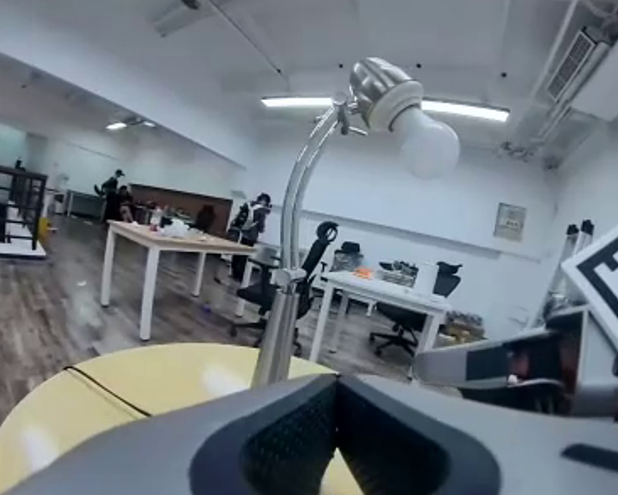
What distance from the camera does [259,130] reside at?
17.454 feet

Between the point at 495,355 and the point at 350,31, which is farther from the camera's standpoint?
the point at 350,31

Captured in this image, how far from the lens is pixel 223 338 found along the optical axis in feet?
6.884

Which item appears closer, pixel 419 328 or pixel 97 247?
pixel 419 328

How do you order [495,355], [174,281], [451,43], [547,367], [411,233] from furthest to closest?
1. [411,233]
2. [174,281]
3. [451,43]
4. [495,355]
5. [547,367]

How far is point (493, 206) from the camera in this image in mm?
3476

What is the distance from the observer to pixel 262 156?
17.331ft

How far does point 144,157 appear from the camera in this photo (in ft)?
17.239

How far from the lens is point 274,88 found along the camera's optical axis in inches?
159.57

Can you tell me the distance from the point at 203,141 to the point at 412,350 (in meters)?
4.610

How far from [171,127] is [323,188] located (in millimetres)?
2860

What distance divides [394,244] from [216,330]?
3.142 meters

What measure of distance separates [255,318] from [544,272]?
4.244 metres

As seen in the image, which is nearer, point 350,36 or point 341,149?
point 350,36

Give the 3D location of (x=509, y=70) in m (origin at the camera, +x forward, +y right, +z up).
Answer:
(2.117, 2.313, 2.128)

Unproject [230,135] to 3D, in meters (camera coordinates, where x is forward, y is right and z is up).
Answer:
(4.735, -1.568, 2.184)

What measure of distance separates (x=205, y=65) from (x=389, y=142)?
352.6 cm

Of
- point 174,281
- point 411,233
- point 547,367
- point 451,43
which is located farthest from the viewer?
point 411,233

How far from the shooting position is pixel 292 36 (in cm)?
284.8

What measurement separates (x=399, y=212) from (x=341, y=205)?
41.64 inches

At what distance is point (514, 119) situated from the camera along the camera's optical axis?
2.688 metres

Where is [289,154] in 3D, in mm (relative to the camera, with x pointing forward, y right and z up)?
(5016, -411, 1884)

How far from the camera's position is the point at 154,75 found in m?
3.180
